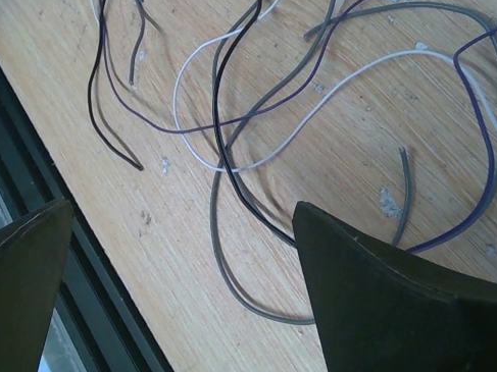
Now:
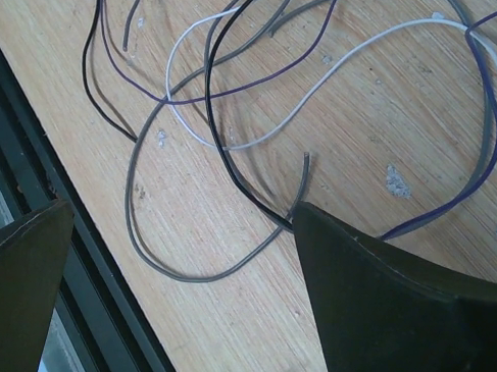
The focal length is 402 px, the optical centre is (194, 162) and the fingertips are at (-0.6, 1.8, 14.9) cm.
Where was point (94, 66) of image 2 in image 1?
[99, 98]
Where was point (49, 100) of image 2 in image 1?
[57, 131]
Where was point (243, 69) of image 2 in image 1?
[240, 99]
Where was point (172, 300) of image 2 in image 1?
[181, 322]
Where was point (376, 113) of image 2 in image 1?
[367, 139]
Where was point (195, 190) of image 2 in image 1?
[199, 215]
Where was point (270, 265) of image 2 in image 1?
[273, 287]
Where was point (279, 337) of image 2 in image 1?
[284, 357]
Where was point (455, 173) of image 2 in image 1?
[445, 195]
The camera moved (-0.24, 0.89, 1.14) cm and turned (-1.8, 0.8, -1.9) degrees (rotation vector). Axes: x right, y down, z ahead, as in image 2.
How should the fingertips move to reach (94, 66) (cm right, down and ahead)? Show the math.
Match in image 1: (99, 98)
Lens distortion: small
Without the rotation = (99, 98) rotated by (1.8, -0.8, 1.9) degrees = (95, 81)
Parallax in y = 81 − 66 = 15 px
Pixels from centre = 81 − 162 = -81 px
Depth = (focal length × move down − pixels from centre × move ahead) ÷ parallax = (402 × 0.89 − (-81) × 1.14) ÷ 15 = (357.78 − (-92.34)) ÷ 15 = 450.12 ÷ 15 = 30.0 cm
Right of the camera = (x − centre x) × depth ÷ focal length = (94 − 194) × 30.0 ÷ 402 = -7.5 cm
Down from the camera = (y − centre y) × depth ÷ focal length = (66 − 162) × 30.0 ÷ 402 = -7.2 cm
Offset = (right, down, depth) − fingertips = (-7.5, -7.2, 30.0) − (-0.6, 1.8, 14.9) = (-6.9, -9.0, 15.1) cm
Between the fingers? no
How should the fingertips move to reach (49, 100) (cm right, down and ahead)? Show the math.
Match in image 1: (57, 131)
Lens distortion: small, but there's too little parallax to triangulate reliably
Estimated depth ≈ 31.6 cm
Right of the camera = (x − centre x) × depth ÷ focal length = (49 − 194) × 31.6 ÷ 402 = -11.4 cm
Down from the camera = (y − centre y) × depth ÷ focal length = (100 − 162) × 31.6 ÷ 402 = -4.9 cm
Offset = (right, down, depth) − fingertips = (-11.4, -4.9, 31.6) − (-0.6, 1.8, 14.9) = (-10.8, -6.7, 16.7) cm
Between the fingers? no
